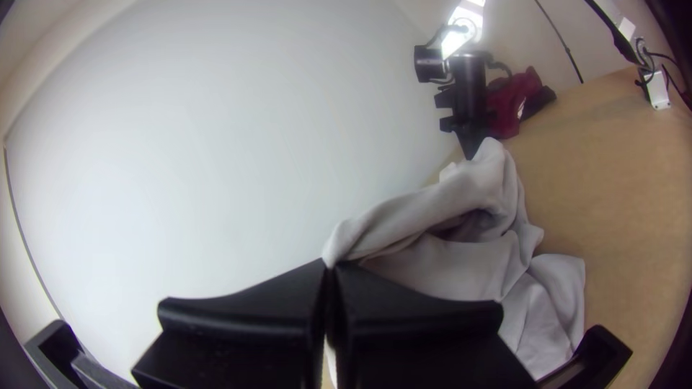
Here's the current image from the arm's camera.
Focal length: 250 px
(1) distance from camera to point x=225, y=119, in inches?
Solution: 23.9
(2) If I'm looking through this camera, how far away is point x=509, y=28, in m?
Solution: 0.698
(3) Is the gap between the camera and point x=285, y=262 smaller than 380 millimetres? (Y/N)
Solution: N
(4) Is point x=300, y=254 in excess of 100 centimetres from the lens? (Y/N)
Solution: N
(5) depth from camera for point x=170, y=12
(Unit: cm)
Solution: 55.3
